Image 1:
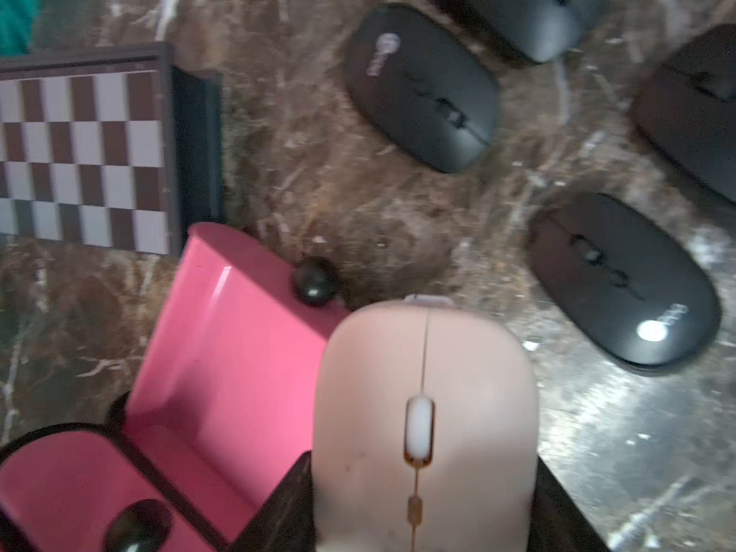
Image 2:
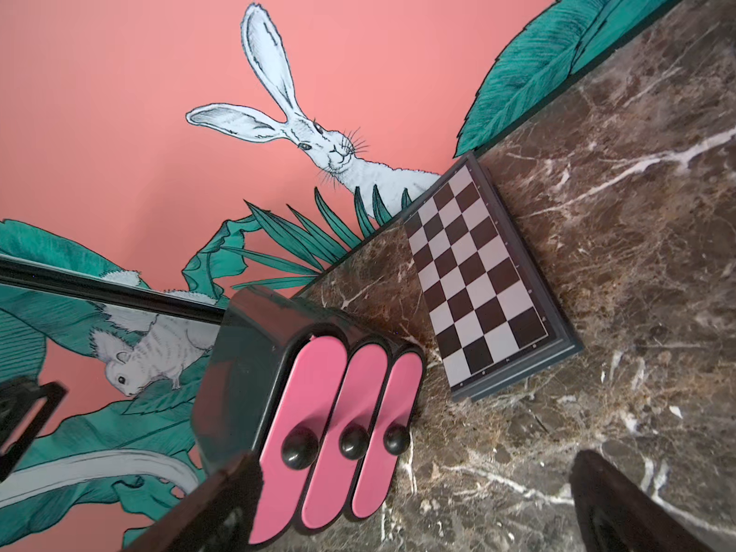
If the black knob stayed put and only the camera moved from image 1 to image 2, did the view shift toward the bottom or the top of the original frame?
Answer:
the top
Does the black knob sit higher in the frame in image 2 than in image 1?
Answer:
no
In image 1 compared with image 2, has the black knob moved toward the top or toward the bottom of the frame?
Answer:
toward the top
